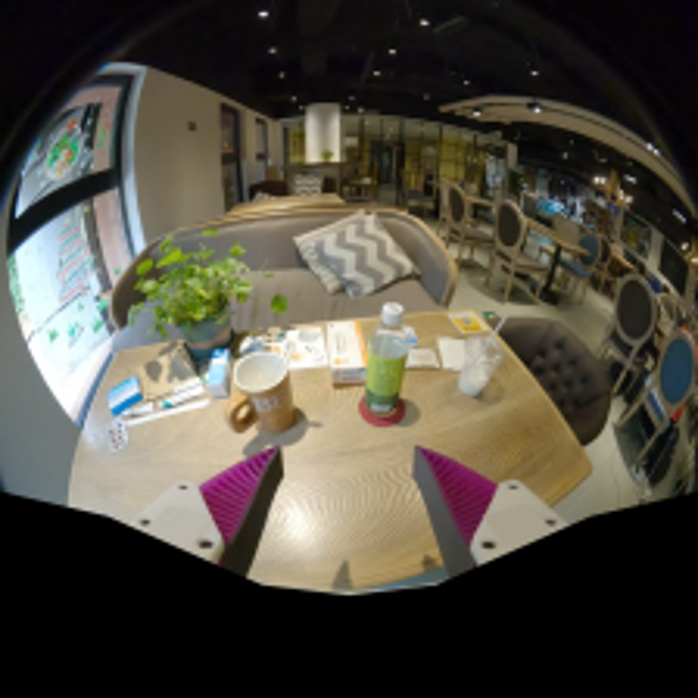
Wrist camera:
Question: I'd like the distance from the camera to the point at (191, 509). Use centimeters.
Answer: 7.4 centimeters

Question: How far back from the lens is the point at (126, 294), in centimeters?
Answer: 106.4 centimeters

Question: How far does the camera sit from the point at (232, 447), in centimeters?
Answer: 43.1 centimeters

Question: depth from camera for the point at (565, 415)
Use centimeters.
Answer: 72.4 centimeters

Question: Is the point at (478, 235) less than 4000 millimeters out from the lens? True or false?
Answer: true

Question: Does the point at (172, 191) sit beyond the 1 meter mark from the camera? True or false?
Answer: true

